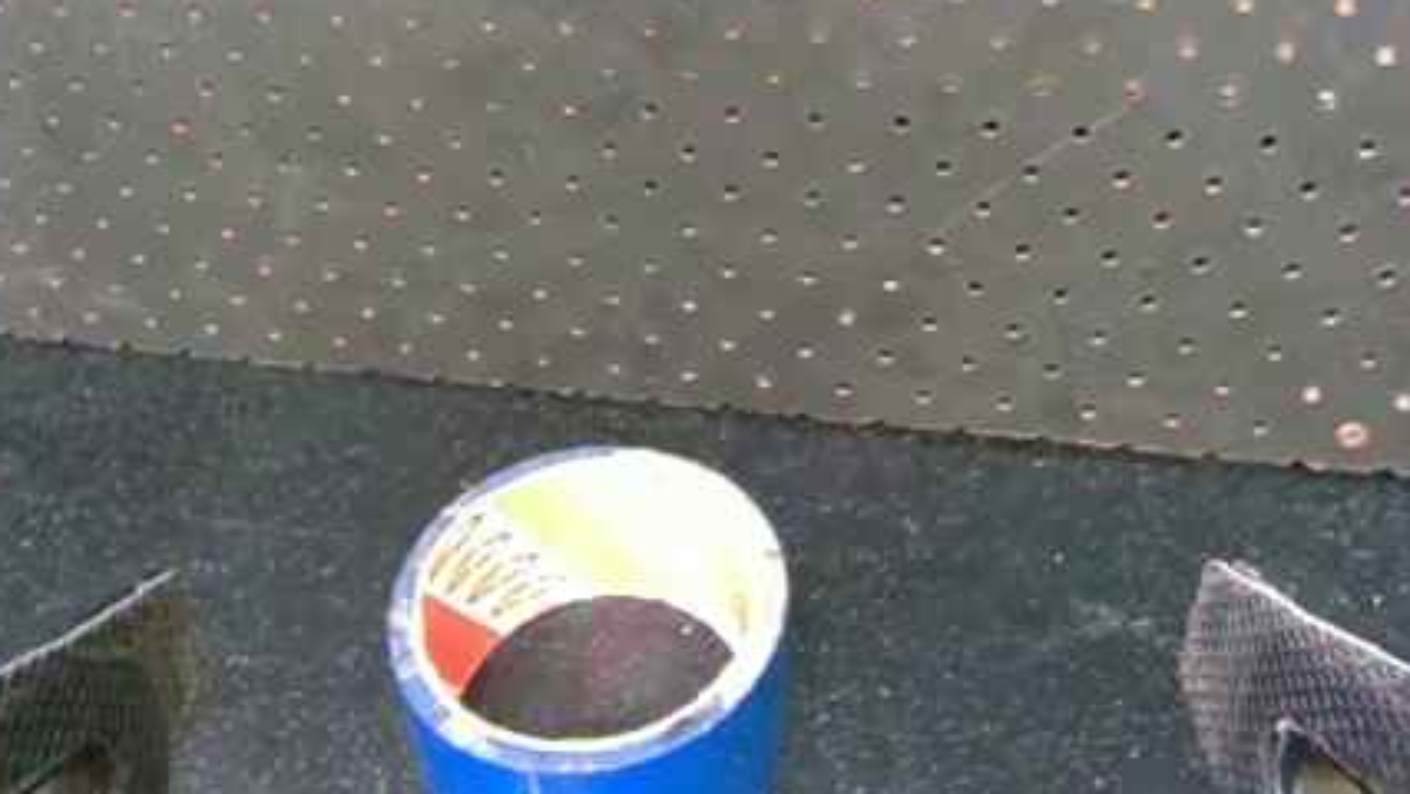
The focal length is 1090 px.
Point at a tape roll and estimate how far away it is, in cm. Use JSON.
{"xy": [607, 524], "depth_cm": 29.1}
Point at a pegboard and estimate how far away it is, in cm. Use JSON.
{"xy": [1077, 61], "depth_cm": 30.8}
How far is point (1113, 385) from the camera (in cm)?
34.3
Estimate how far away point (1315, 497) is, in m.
0.331
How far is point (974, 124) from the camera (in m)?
0.322
